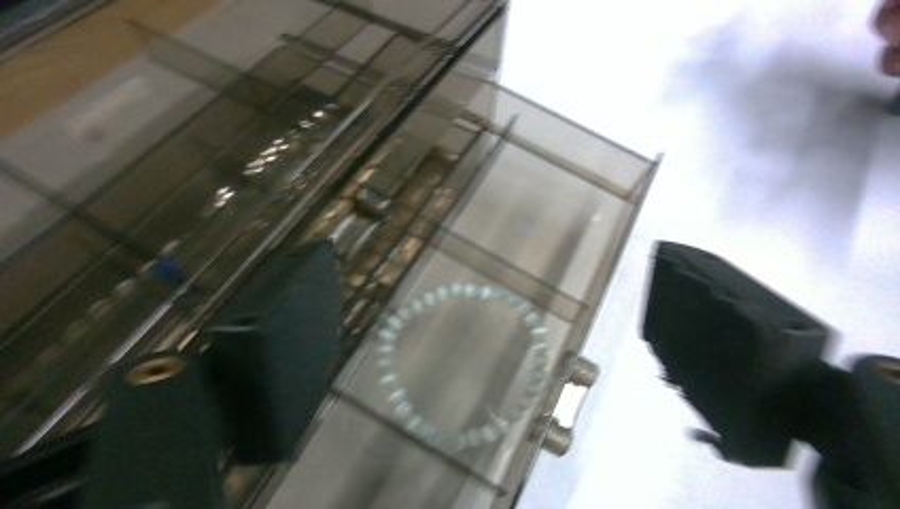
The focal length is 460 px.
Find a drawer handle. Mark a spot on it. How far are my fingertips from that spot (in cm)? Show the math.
Where the fingertips would meet: pixel (489, 285), depth: about 11.4 cm
Drawer handle: pixel (586, 370), depth: about 16.2 cm
Ahead = object depth - fingertip depth = 16.2 - 11.4 = 4.8 cm
Right of the fingertips: about 3.8 cm
Down from the fingertips: about 3.3 cm
Total distance = sqrt(ahead^2 + right^2 + down^2) = sqrt(4.8^2 + 3.8^2 + 3.3^2) = 7.0 cm
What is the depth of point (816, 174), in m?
0.275
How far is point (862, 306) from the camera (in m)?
0.232
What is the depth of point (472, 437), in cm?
19.2
